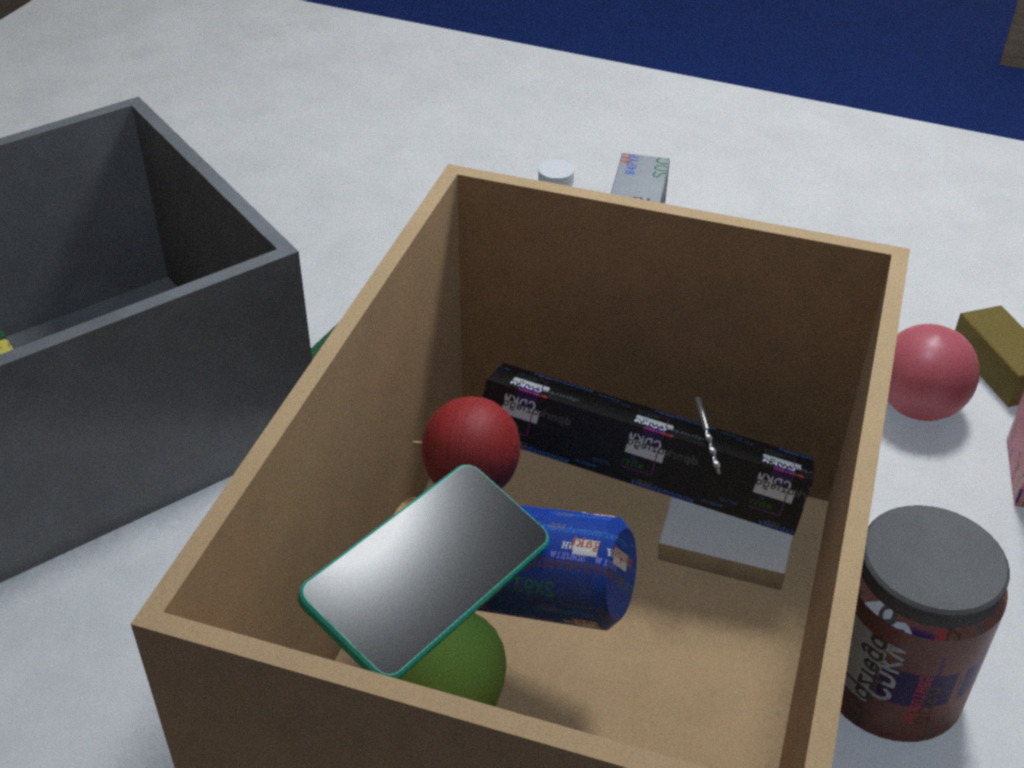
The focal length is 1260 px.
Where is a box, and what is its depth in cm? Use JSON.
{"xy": [654, 449], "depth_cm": 81.0}
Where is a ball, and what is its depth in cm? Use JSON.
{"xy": [932, 372], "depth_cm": 92.4}
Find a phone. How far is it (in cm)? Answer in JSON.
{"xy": [423, 572], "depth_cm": 66.2}
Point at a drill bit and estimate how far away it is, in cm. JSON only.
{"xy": [707, 433], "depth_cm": 80.5}
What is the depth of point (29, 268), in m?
1.013
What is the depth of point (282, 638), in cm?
70.0
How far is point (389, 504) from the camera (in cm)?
83.7
